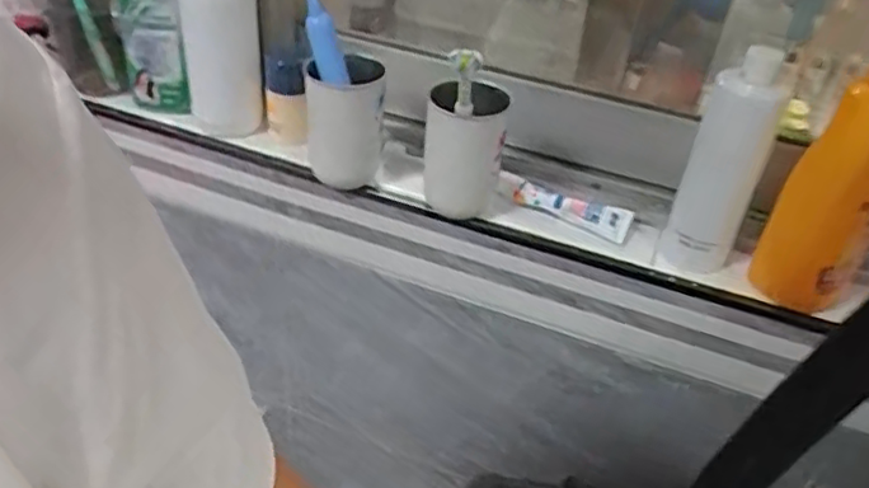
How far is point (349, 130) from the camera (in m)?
0.683
